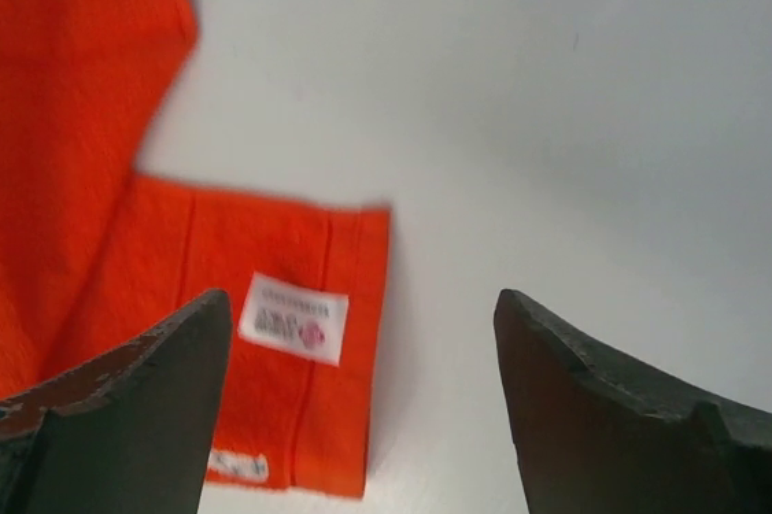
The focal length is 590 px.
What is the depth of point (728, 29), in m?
0.26
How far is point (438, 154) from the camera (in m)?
0.28
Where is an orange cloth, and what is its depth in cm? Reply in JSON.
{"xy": [32, 41], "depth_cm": 29.0}
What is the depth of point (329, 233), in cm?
28.4
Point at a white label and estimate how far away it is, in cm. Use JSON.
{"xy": [294, 315], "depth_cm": 28.1}
